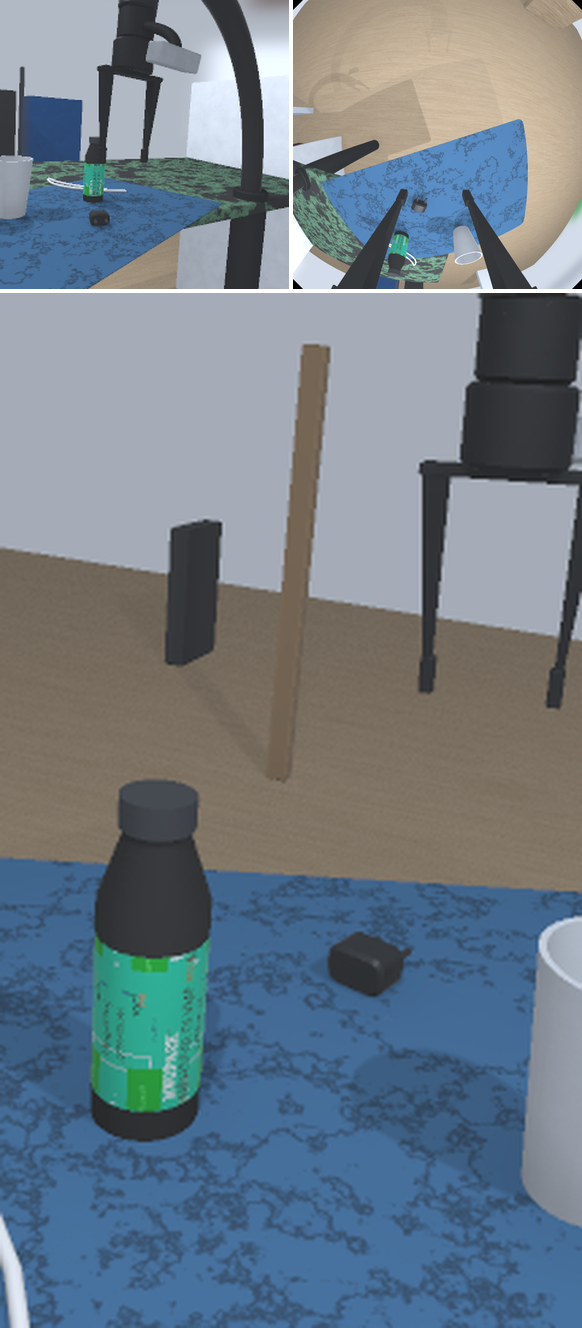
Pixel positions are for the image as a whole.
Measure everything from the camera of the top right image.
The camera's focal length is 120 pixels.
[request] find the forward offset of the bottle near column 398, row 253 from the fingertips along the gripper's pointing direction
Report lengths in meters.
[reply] 0.040m
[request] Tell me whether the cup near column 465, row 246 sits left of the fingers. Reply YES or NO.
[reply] NO
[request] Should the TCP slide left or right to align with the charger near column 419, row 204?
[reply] left
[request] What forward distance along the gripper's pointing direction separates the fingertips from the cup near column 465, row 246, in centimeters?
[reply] 5.0cm
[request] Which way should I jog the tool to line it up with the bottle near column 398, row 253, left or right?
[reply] left
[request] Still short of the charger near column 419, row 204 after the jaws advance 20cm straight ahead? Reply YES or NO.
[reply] NO
